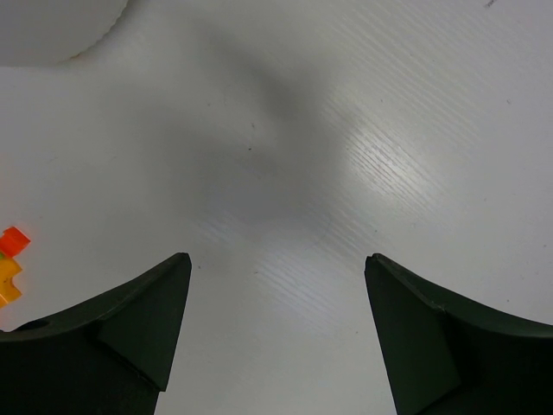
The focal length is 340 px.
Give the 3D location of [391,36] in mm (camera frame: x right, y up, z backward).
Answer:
(63, 101, -194)

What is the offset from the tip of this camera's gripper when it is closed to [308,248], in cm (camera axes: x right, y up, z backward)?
(2.1, -0.4, -8.9)

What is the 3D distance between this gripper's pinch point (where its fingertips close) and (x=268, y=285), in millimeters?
105

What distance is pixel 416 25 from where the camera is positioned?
0.628 ft

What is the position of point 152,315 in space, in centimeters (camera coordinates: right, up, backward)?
(-4.1, -3.2, -10.6)

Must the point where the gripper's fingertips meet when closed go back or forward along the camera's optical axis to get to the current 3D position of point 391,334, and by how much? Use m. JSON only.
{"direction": "back", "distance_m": 0.033}

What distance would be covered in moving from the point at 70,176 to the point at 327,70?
0.602ft

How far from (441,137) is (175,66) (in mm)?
168

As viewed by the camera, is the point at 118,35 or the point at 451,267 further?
the point at 451,267

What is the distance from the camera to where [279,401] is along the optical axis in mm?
282

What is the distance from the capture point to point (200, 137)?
0.712 ft

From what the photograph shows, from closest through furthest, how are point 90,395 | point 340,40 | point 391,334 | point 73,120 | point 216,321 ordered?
1. point 90,395
2. point 391,334
3. point 340,40
4. point 73,120
5. point 216,321

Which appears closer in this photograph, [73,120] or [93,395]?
[93,395]

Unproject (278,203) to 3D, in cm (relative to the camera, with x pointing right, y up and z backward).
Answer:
(-0.3, 0.5, -22.8)

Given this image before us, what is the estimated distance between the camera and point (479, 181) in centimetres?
21.7

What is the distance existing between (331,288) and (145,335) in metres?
0.165

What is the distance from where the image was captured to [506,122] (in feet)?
0.674

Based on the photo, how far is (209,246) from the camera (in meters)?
0.240

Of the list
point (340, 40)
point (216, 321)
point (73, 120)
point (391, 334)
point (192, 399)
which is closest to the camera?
point (391, 334)

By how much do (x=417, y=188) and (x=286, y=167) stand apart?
3.40 inches

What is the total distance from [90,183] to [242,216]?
0.348 feet

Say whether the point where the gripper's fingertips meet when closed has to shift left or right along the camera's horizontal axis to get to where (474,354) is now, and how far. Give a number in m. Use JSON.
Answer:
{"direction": "right", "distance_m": 0.041}

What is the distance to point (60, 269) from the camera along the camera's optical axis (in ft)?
0.827

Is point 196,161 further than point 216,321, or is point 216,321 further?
point 216,321

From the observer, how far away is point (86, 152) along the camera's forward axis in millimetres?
223

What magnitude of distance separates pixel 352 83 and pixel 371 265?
11.7cm

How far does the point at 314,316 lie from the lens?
0.834 ft
